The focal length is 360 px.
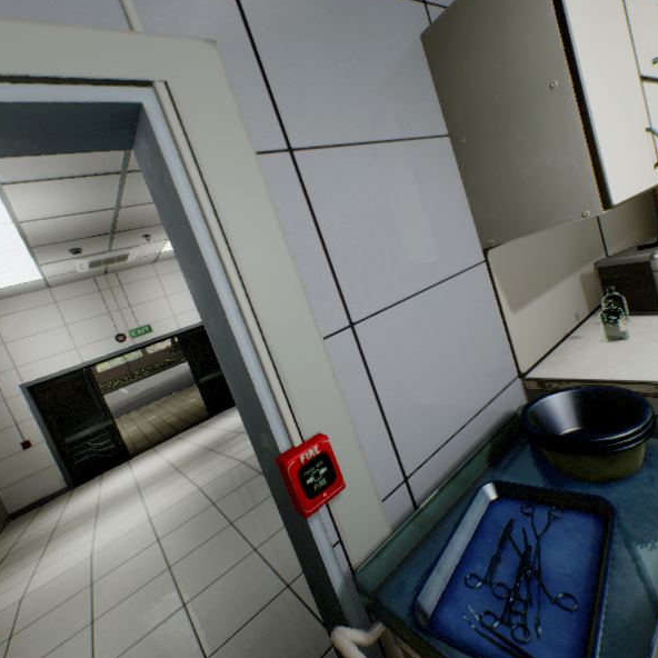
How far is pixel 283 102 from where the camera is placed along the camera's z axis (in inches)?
36.6

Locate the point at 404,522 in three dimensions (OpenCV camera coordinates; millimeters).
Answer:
(204, 527, 968)

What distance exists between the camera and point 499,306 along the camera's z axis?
1.40 m

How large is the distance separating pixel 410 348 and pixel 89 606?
10.1ft

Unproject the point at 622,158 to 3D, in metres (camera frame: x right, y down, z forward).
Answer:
(0.94, -0.54, 1.12)

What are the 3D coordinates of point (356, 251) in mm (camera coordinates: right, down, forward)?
(79, -223, 1023)

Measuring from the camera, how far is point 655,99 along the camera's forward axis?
1.40 metres

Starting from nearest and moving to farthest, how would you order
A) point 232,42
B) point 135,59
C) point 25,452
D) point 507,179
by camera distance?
point 135,59 < point 232,42 < point 507,179 < point 25,452

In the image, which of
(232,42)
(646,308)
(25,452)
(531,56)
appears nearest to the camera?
(232,42)

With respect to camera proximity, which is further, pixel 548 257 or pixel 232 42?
pixel 548 257

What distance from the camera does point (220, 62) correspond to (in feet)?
2.69

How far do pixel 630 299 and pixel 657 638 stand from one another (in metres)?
1.55

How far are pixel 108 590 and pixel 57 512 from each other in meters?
4.02

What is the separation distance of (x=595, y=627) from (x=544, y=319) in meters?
1.23

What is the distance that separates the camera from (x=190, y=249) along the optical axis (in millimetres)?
833

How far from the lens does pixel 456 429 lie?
1.20 meters

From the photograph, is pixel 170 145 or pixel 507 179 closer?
pixel 170 145

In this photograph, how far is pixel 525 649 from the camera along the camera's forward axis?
0.65m

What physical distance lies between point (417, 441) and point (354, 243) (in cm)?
63

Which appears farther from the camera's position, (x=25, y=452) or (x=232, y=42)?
(x=25, y=452)

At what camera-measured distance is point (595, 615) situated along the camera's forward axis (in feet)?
2.12

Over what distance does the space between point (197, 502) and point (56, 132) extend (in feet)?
11.5

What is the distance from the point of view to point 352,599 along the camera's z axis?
0.92 m
